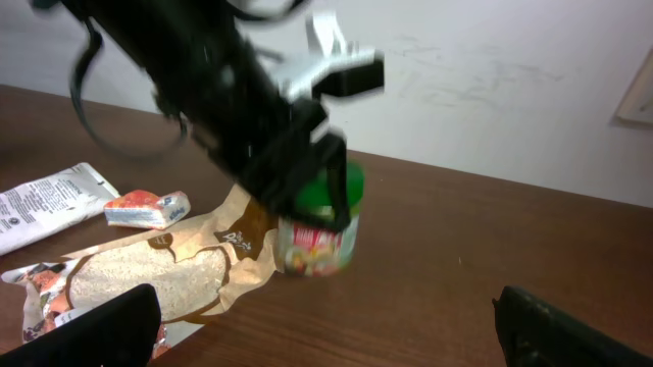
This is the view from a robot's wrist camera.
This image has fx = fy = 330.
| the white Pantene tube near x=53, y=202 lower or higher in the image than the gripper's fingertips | higher |
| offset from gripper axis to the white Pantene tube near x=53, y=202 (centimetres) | left: 29, then down: 9 |
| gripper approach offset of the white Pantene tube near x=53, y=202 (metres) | 0.23 |
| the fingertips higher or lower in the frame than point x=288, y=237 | lower |
